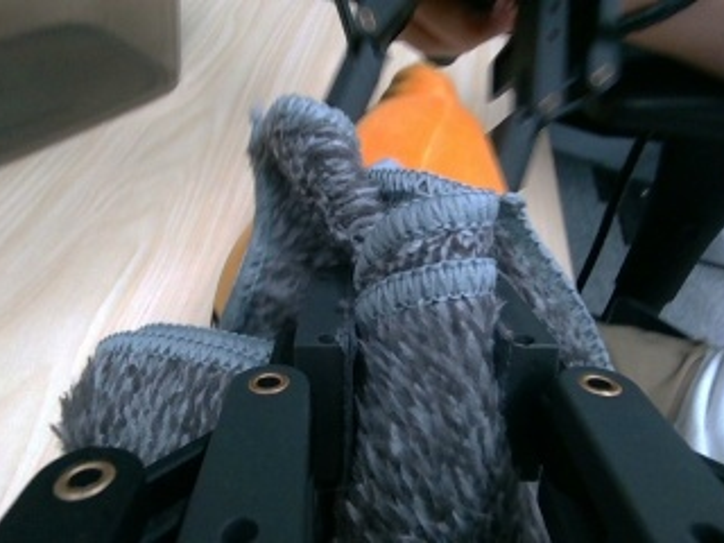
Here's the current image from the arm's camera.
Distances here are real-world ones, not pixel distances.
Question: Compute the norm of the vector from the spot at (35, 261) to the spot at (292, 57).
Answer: Roughly 9.6 inches.

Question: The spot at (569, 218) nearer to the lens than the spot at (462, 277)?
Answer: Nope.

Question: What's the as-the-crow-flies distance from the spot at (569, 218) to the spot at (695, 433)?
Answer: Roughly 43.8 inches.

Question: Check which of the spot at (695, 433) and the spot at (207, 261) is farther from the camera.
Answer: The spot at (695, 433).

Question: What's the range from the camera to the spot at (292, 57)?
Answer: Roughly 15.0 inches.

